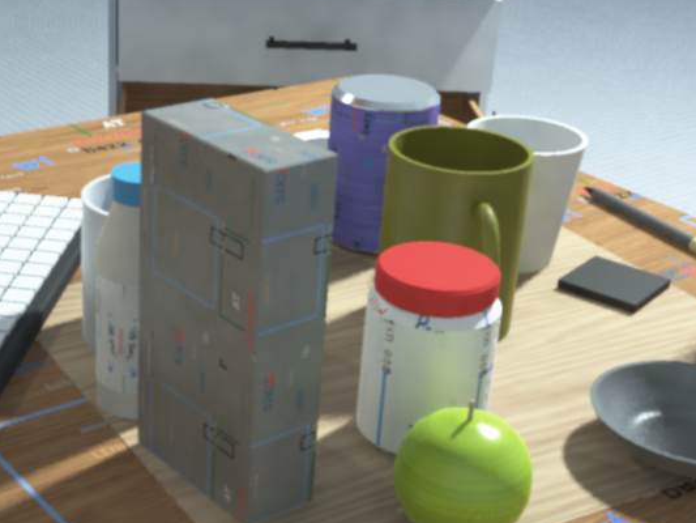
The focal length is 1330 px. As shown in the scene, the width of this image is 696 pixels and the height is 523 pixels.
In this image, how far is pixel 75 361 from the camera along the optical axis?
75.5 centimetres

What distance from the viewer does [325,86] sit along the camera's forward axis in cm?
129.0

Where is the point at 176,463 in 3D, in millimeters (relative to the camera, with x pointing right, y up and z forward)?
(-85, -100, 656)

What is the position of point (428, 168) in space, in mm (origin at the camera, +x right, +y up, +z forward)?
(46, 53, 762)

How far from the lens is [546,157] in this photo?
87.2cm

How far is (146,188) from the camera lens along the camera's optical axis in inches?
24.44

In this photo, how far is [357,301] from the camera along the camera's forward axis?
856mm

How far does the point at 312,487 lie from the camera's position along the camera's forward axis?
2.112ft

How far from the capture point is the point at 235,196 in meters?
0.569

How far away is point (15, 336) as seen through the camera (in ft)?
2.456

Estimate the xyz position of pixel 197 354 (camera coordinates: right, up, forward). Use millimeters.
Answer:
(-70, -44, 620)

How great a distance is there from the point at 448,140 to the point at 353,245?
0.121m

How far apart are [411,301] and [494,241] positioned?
0.109 meters

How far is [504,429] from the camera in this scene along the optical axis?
2.016ft
